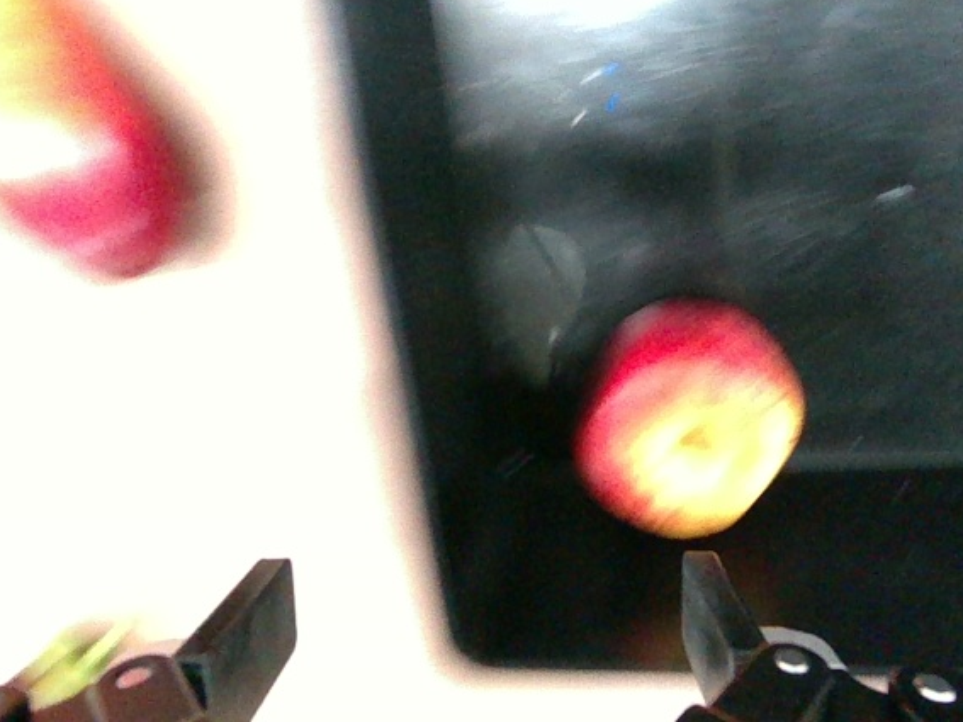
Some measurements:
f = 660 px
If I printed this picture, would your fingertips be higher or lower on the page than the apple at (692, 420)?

lower

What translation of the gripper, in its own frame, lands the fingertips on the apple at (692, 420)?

5.9 cm right, then 2.8 cm up, then 4.1 cm forward

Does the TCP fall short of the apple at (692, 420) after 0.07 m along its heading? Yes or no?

no

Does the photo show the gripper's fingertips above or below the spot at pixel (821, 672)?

above

